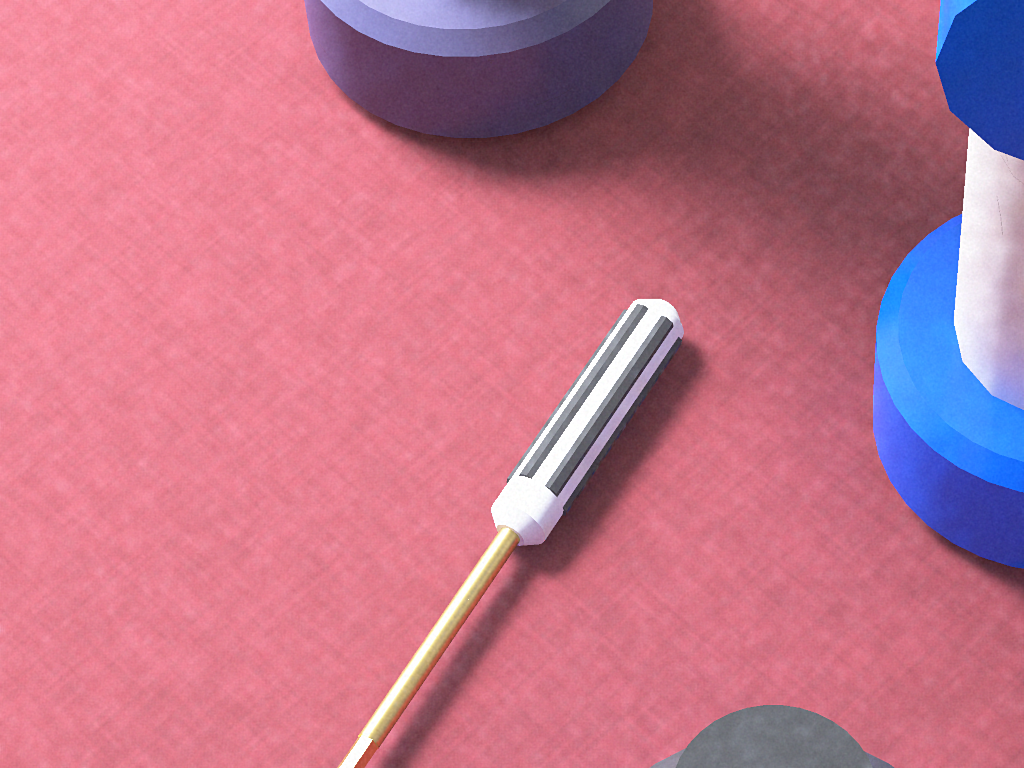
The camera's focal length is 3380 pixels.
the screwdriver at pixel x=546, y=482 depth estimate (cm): 65.9
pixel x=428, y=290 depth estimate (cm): 70.2
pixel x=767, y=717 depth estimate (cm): 49.3
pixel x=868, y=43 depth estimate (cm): 73.2
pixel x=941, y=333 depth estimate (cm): 64.6
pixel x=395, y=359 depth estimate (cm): 69.3
